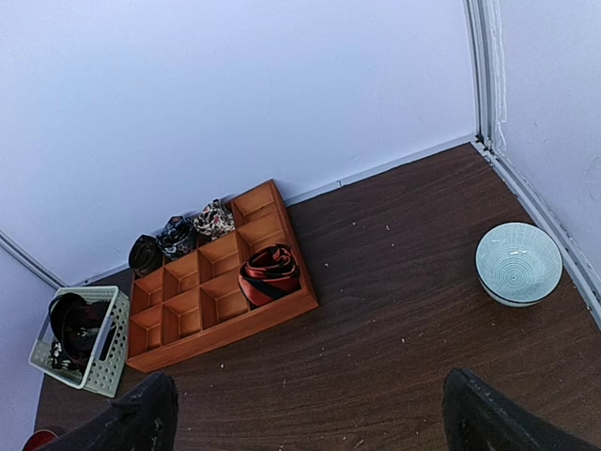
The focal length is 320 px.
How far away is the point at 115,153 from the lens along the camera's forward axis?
1.723 feet

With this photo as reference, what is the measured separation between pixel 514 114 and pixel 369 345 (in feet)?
1.47

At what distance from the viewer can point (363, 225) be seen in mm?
514

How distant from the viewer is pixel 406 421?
303 millimetres

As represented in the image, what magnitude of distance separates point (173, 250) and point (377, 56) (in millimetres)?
492

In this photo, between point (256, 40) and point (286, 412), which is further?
point (256, 40)

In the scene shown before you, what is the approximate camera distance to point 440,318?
367mm

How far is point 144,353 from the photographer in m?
0.44

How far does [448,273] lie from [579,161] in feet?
0.82

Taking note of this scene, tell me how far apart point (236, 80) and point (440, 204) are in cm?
38.4

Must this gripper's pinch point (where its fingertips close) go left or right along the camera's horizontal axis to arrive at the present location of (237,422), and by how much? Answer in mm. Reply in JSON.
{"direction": "left", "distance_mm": 94}

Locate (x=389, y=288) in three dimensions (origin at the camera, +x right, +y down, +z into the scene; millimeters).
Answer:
(117, 90, 424)

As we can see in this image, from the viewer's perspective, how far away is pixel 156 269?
575 mm

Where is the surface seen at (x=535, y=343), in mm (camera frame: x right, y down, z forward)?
(276, 143, 293)

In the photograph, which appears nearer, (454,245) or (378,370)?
(378,370)

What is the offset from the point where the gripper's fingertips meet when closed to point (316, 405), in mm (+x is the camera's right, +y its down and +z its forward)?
(14, 172, 261)

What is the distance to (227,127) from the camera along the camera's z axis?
1.719ft

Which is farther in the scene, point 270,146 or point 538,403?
point 270,146

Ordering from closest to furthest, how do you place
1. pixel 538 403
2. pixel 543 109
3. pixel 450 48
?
pixel 538 403
pixel 543 109
pixel 450 48

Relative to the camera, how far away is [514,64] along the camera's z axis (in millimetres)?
383

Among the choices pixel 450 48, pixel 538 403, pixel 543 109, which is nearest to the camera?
pixel 538 403

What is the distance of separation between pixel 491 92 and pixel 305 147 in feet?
1.20

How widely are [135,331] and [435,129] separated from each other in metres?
0.68

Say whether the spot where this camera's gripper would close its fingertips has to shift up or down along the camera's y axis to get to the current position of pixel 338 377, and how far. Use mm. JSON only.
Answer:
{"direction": "down", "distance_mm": 139}

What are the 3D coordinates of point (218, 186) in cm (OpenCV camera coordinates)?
(-16.9, -7.2, 60.6)

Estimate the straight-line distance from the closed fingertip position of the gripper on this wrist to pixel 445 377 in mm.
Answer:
305

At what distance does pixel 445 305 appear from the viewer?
376mm
